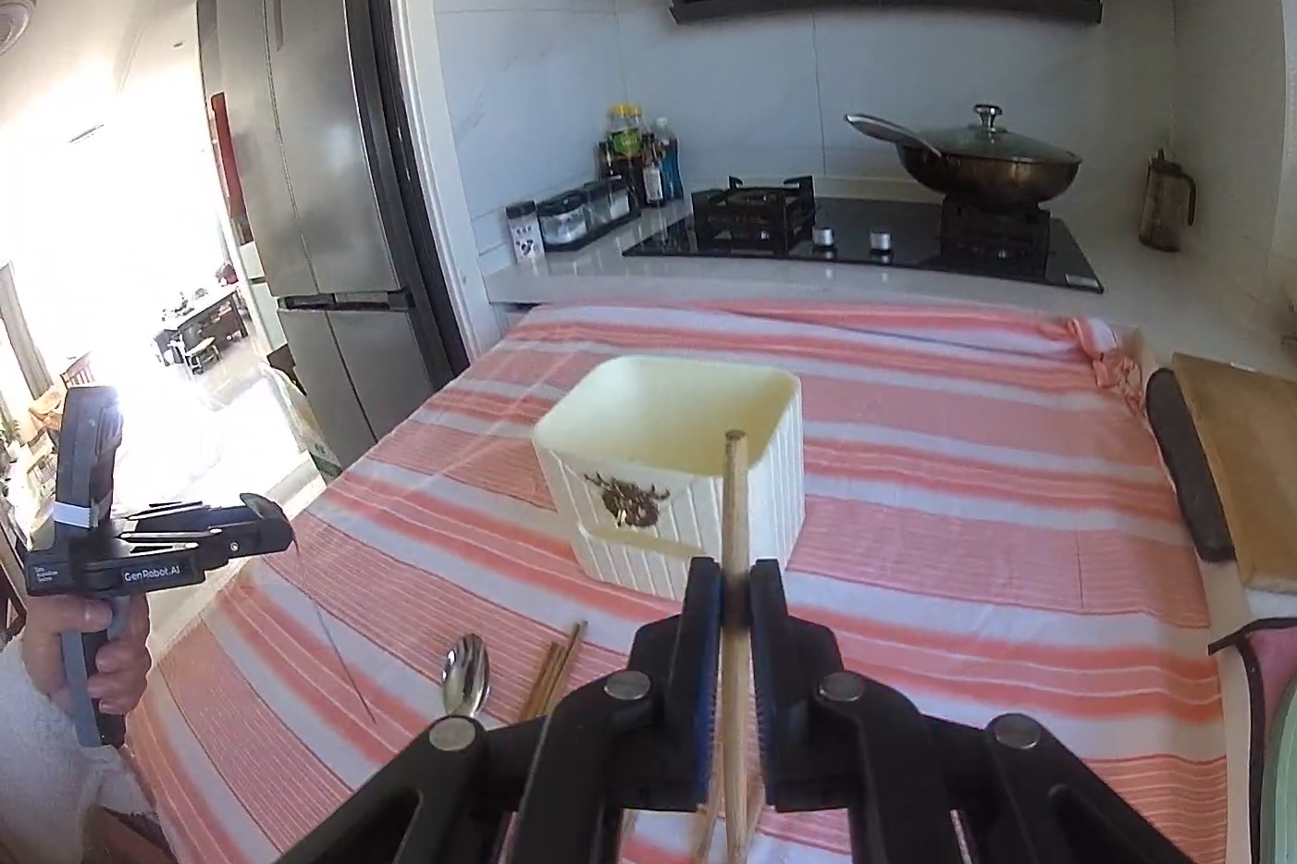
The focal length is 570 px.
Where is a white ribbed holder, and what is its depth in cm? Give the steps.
Pixel: (635, 439)
Edges: (664, 357), (673, 598)
Size in the image = √((673 − 664)² + (598 − 357)²) = 241 px
Actual size ≈ 18.1 cm
Distance from the camera = focal length × actual size / size in the image = 570 × 18.1 / 241 = 42.8 cm
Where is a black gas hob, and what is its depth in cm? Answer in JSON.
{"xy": [788, 223], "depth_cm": 94.7}
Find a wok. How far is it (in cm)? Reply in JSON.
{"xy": [983, 165], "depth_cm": 69.6}
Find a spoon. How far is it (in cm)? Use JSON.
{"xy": [464, 665], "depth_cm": 32.8}
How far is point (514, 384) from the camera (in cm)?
69.7
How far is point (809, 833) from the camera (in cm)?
24.4
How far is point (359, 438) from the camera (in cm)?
142.5
